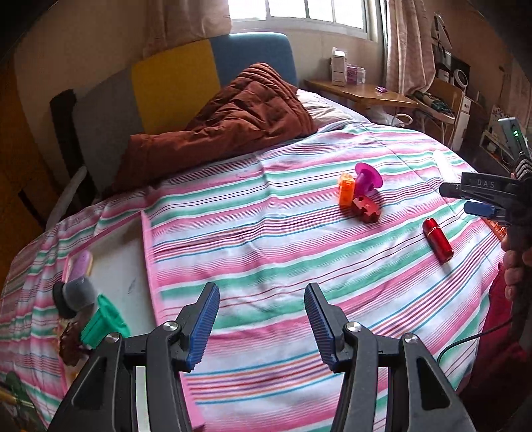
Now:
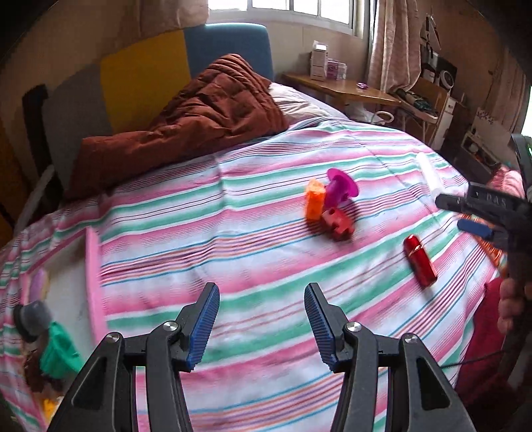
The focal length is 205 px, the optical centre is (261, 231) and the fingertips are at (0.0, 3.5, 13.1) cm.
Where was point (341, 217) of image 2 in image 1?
[369, 203]
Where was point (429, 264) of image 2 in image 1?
[446, 242]
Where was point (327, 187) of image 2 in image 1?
[356, 179]
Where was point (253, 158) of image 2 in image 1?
[290, 156]
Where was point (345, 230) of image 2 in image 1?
[373, 213]
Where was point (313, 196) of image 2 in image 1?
[345, 185]
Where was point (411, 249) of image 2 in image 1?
[429, 229]
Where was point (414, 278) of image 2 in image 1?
[433, 255]
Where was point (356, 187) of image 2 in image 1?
[381, 179]
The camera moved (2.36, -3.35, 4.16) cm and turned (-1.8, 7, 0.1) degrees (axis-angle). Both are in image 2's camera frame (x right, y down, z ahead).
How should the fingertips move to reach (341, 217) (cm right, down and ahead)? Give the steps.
In image 1: (369, 203)
Lens distortion: too large to triangulate
Estimated depth ≈ 25.0 cm
Right of the camera ≈ 10.3 cm
Down from the camera ≈ -1.9 cm
From the fingertips = (right, down, depth) − fingertips = (10.3, -1.9, 25.0) − (0.0, 3.5, 13.1) = (10.3, -5.4, 11.9) cm
Between the fingers? no
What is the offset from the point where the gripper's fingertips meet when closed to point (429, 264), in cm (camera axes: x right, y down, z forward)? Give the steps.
In image 1: (446, 242)
Lens distortion: too large to triangulate
Estimated depth ≈ 18.9 cm
Right of the camera ≈ 20.8 cm
Down from the camera ≈ 4.0 cm
From the fingertips = (right, down, depth) − fingertips = (20.8, 4.0, 18.9) − (0.0, 3.5, 13.1) = (20.8, 0.5, 5.8) cm
Between the fingers? no
